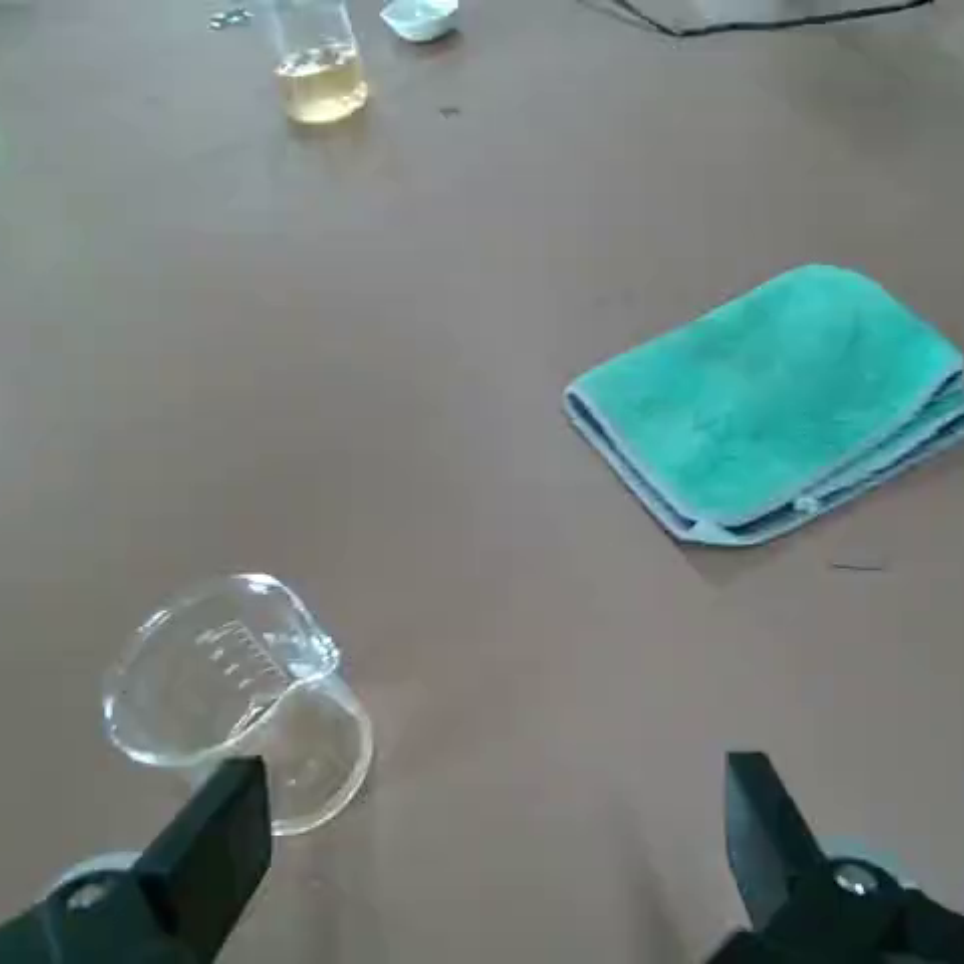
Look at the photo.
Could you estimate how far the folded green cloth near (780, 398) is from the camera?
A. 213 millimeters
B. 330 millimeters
B.
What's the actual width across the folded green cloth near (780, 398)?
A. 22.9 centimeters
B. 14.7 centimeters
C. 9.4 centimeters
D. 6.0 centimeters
B.
